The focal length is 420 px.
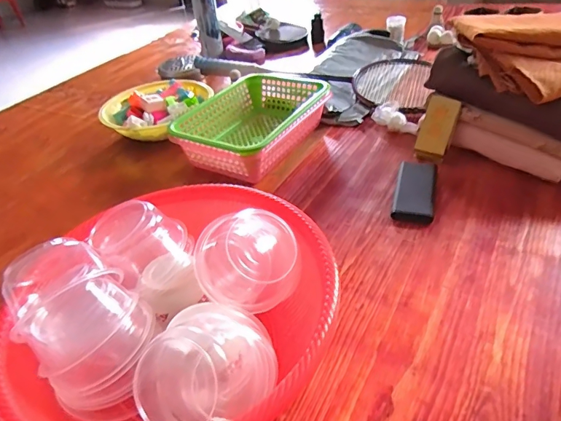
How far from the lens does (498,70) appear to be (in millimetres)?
682

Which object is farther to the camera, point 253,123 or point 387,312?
point 253,123

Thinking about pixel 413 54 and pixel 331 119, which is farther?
pixel 413 54

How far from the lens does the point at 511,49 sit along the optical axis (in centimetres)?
66.4

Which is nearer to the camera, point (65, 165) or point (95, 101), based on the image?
point (65, 165)

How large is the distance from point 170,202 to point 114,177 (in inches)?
14.81

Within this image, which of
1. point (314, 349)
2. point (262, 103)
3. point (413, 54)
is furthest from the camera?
point (413, 54)

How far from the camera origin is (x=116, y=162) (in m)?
0.908

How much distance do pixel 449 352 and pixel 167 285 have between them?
0.333 metres

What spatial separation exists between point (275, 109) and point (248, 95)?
0.235ft

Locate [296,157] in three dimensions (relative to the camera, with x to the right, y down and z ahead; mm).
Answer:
(31, -106, 847)

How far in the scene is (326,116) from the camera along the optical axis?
0.921 meters

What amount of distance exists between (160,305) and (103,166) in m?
0.518

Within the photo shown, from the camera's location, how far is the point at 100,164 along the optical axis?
908 millimetres

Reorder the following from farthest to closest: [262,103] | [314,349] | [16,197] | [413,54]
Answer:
[413,54] → [262,103] → [16,197] → [314,349]

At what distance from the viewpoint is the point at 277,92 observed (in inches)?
37.70

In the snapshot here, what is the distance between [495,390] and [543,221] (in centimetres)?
29.8

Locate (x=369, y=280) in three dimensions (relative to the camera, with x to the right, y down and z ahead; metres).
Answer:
(0.121, 0.095, 0.577)

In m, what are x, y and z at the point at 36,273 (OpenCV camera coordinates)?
(-0.275, 0.071, 0.477)

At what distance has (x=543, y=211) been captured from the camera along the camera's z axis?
0.639 meters

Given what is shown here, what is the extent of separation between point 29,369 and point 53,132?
2.649 feet

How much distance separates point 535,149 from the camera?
27.04 inches

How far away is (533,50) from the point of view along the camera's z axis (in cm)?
66.1
